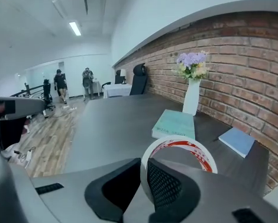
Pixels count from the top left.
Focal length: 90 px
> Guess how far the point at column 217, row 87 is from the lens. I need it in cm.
~42.4 centimetres.
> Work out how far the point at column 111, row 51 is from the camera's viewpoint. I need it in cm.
~345.8 centimetres.
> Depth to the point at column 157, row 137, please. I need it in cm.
~33.6 centimetres.
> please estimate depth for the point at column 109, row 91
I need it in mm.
~1534 millimetres.
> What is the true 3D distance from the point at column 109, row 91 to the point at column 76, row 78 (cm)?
~357.2 centimetres.
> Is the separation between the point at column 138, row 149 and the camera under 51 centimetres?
Yep.
